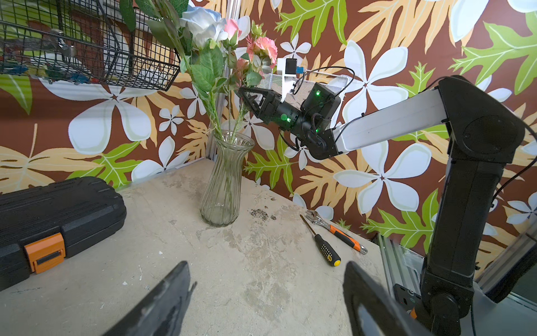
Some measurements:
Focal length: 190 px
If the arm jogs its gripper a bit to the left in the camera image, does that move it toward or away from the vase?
toward
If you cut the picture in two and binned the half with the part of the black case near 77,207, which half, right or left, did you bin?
left
